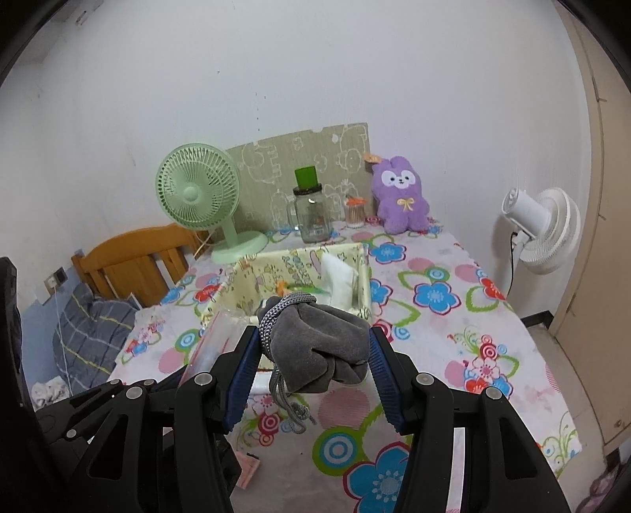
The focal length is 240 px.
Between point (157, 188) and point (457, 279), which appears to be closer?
point (457, 279)

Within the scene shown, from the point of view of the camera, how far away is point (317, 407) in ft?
0.804

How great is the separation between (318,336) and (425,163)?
69.7 cm

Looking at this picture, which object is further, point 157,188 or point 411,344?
point 157,188

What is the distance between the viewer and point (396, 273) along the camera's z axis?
0.434 m

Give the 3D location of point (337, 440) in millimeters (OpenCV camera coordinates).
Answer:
(25, 175, 205)

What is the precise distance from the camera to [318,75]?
0.503 m

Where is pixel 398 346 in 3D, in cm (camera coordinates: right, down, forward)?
(11.1, 10.0, 29.6)

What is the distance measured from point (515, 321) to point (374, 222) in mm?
465

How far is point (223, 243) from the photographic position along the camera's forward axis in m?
0.685

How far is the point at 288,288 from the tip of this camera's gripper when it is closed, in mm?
270

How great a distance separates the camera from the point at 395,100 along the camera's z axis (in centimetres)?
52.6

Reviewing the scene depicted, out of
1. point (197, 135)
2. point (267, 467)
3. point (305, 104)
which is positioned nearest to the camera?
point (267, 467)

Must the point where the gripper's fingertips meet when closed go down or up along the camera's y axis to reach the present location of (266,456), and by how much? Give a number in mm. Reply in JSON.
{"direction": "down", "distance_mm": 159}

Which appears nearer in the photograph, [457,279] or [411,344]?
[411,344]

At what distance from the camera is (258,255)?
379 mm

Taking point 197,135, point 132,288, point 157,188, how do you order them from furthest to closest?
1. point 132,288
2. point 197,135
3. point 157,188

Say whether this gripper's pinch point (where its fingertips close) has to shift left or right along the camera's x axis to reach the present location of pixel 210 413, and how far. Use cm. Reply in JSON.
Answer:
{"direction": "left", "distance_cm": 3.3}

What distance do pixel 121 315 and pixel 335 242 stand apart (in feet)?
3.011

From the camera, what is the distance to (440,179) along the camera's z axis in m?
0.630

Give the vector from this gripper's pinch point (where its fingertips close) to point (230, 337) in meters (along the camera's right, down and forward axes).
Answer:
(-0.054, 0.007, 0.016)

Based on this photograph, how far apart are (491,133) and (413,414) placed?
2.787 ft

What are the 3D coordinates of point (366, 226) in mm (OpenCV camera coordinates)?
(143, -119, 645)

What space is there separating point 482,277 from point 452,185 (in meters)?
0.402

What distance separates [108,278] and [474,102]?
5.448 feet

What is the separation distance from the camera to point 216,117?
573 mm

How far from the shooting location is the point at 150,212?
73.7 cm
